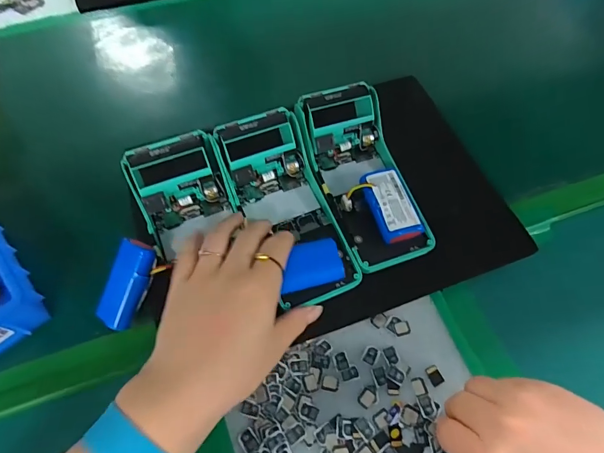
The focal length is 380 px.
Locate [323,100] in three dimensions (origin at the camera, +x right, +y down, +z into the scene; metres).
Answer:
(0.020, -0.114, 0.340)

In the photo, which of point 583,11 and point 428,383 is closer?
point 428,383

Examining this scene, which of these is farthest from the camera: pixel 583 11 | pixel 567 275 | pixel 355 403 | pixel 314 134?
pixel 583 11

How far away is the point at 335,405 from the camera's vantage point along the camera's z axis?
0.301 m

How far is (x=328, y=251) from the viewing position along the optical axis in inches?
11.99

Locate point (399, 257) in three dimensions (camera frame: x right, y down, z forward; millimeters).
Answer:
(83, 26, 322)

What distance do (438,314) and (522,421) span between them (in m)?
0.128

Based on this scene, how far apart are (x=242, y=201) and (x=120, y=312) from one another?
13.6 cm

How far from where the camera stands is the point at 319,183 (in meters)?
0.345

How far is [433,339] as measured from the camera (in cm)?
32.7

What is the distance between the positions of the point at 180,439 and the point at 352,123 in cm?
27.9

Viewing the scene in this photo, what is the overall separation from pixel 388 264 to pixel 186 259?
16.4 cm

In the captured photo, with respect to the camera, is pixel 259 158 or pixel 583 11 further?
pixel 583 11

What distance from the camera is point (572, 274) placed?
47.0cm

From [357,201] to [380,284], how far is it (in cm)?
8.1

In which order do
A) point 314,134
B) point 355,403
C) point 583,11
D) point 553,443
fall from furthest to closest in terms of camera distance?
point 583,11 → point 314,134 → point 355,403 → point 553,443

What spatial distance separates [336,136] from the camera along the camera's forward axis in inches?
13.80

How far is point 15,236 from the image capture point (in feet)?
1.172

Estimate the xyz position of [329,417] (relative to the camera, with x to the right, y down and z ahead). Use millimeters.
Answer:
(22, 149, 296)

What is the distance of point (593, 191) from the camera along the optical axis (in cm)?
38.9

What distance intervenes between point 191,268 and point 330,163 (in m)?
0.178

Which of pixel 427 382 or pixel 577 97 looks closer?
pixel 427 382

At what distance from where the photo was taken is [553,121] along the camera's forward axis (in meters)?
0.670
